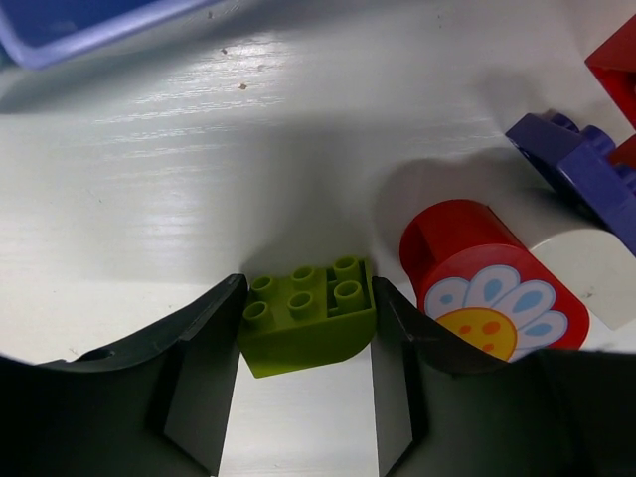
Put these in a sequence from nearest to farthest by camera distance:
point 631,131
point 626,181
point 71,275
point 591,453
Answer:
point 591,453 → point 626,181 → point 631,131 → point 71,275

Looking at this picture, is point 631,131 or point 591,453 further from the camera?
point 631,131

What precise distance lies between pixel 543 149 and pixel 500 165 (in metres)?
0.024

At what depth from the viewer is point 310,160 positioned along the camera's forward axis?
0.131 m

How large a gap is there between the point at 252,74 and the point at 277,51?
0.033 feet

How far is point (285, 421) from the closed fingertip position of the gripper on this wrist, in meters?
0.089

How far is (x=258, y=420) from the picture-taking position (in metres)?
0.197

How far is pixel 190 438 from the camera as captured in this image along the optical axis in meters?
0.085

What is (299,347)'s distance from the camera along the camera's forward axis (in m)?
0.128

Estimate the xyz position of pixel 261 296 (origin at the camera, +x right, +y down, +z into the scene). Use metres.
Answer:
(-0.020, 0.020, 0.142)

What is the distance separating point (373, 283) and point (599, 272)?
2.68 inches

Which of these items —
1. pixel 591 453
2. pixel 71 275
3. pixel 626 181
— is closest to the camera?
pixel 591 453

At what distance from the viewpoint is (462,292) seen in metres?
0.118

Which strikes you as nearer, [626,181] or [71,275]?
[626,181]

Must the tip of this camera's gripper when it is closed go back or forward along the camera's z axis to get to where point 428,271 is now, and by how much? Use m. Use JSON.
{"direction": "back", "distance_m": 0.033}

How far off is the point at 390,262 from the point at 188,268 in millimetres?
78

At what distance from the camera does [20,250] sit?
14.8 centimetres

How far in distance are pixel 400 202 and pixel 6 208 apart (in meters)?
0.142

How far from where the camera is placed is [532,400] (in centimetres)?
3.5

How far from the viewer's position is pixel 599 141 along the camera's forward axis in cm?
10.2

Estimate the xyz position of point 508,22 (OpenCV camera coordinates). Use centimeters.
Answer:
(5.4, -6.3, 11.1)

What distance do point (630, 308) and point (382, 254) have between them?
81 mm

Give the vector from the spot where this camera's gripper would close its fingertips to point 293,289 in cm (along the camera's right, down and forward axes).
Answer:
(-0.3, 0.1, -0.6)

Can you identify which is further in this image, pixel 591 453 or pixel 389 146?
pixel 389 146

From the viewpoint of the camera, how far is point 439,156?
5.12 inches

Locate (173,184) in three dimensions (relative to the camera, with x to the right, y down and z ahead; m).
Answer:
(-0.050, -0.020, 0.135)

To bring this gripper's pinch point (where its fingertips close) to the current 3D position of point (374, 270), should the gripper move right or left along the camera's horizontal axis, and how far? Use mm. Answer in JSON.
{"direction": "right", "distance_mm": 28}
